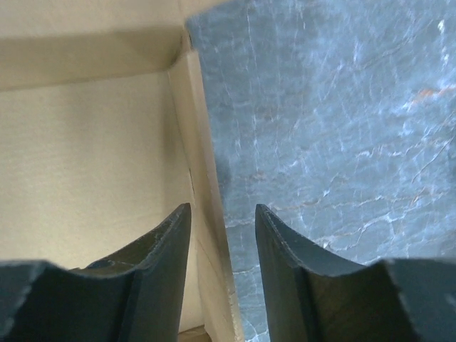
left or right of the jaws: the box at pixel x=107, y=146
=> left
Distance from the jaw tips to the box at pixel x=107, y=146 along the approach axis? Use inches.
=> around 1.3 in
